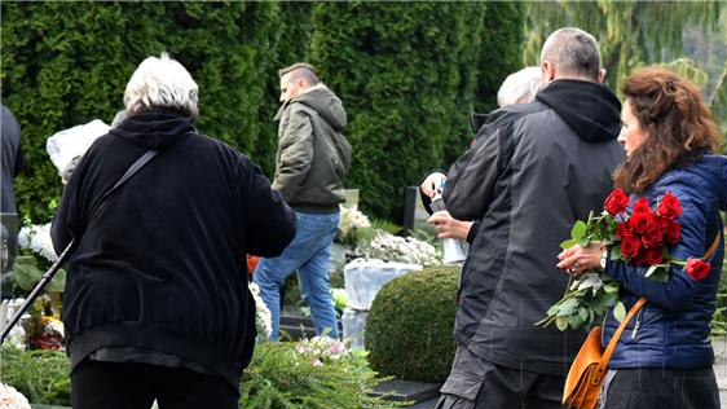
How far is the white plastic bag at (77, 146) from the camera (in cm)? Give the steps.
Edge pixels: (53, 165), (101, 119)
Actual span ≈ 26.5 cm
Span in the image = √((101 - 53)² + (165 - 119)²) = 66 px
Focal length ≈ 3050 px
Depth = focal length · actual span / span in the image = 3050 · 26.5 / 66 = 1224.6 cm
